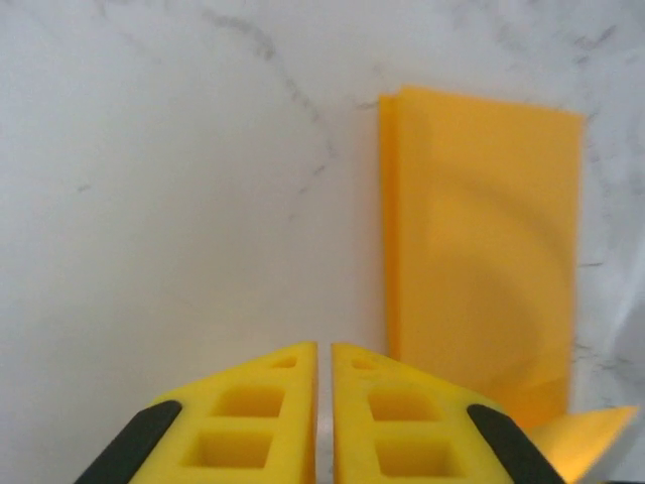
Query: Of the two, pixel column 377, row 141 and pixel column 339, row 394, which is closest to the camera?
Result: Pixel column 339, row 394.
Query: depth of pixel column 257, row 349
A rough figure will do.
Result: 0.10 m.
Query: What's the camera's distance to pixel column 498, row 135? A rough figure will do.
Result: 0.13 m.
